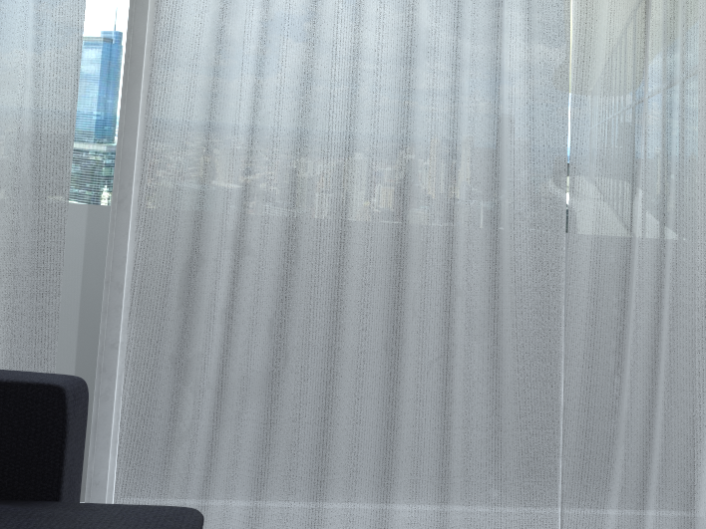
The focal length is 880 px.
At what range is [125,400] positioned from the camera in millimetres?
2223

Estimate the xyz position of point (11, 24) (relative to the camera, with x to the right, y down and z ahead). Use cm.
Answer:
(-88, -62, 227)

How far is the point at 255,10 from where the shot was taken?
2300 millimetres

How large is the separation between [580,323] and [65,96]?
1.47 meters

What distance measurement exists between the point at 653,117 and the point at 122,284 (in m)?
1.51

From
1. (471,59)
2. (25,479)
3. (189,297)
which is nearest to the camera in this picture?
(25,479)

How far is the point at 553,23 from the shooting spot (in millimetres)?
2338

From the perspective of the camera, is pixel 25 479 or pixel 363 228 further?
pixel 363 228

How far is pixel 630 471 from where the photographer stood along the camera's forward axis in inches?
91.7

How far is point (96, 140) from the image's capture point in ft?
7.85

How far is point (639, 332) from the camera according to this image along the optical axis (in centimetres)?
235

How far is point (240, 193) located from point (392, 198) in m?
0.39

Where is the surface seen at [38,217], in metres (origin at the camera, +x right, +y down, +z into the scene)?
(-0.80, -0.12, 2.27)

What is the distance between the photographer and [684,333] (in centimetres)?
235

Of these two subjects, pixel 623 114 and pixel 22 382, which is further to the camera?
pixel 623 114

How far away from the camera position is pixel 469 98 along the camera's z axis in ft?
7.69

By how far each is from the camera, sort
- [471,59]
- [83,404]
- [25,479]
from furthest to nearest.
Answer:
[471,59] > [83,404] > [25,479]

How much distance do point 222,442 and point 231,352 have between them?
0.22m

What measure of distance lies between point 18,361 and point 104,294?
26cm

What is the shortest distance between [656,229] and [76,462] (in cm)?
155

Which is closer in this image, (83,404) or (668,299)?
(83,404)

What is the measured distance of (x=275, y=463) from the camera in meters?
2.24

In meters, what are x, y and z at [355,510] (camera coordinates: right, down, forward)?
(0.01, 0.62, 2.29)
